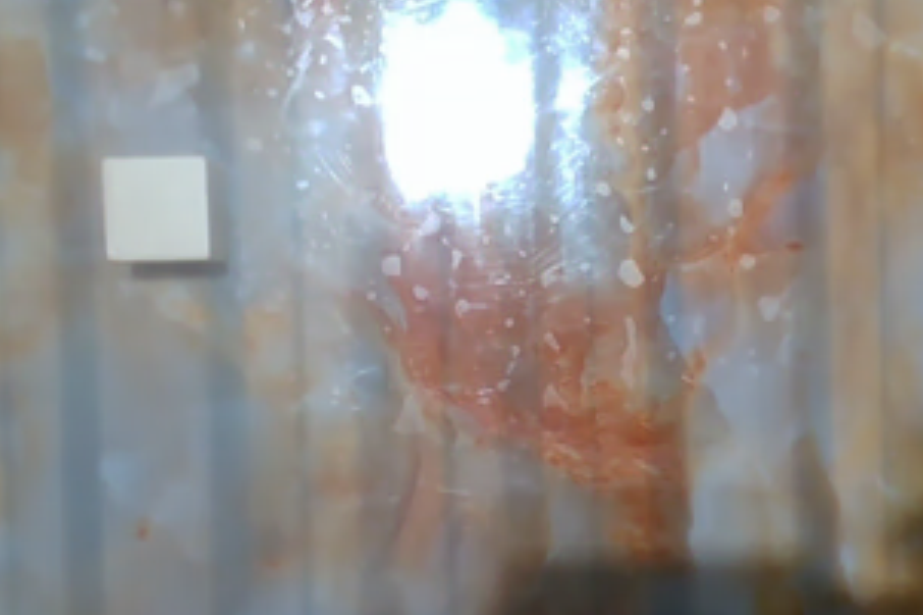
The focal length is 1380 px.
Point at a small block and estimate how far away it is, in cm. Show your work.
Position in the image: (151, 185)
Opposite edges: (105, 209), (209, 209)
Span in the image = 209 − 105 = 104 px
Actual span ≈ 3.0 cm
Distance = focal length × actual span / span in the image = 1380 × 3.0 / 104 = 39.8 cm
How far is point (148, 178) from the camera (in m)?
0.399
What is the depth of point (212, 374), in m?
0.429
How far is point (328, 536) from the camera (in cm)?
43.0
